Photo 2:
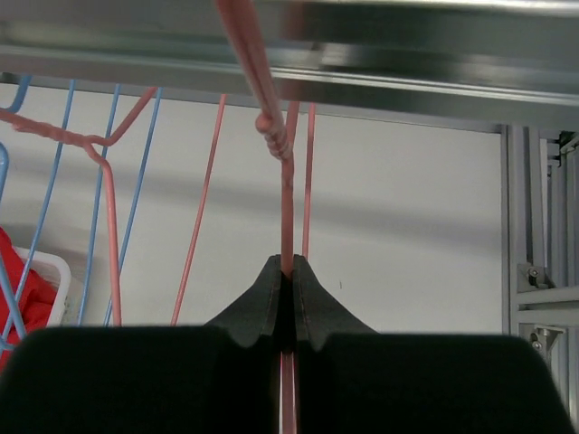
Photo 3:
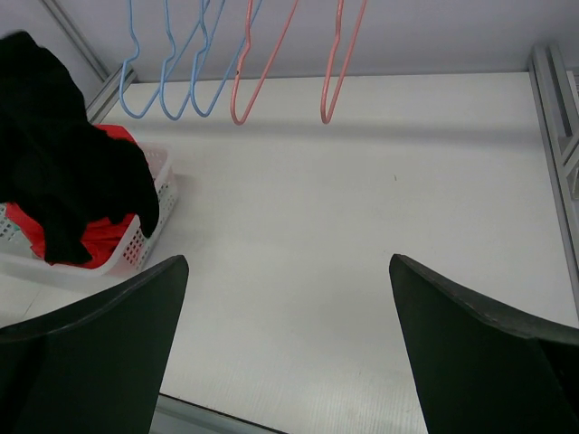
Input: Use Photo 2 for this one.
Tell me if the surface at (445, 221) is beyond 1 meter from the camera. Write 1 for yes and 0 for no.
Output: 0
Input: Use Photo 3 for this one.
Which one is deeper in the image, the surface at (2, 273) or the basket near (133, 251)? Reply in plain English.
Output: Probably the surface at (2, 273).
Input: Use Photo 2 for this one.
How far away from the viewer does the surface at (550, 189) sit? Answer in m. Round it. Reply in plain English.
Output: I'd estimate 0.56 meters.
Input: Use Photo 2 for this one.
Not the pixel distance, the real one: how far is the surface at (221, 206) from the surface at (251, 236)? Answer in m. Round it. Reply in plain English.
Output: ~0.08 meters
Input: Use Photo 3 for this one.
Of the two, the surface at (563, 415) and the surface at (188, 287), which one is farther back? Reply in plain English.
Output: I think the surface at (188, 287).
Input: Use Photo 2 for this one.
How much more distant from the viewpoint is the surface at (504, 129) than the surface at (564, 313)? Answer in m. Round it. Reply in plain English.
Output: 0.19 meters more distance.
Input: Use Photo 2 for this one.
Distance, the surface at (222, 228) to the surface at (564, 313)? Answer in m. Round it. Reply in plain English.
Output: 0.47 meters
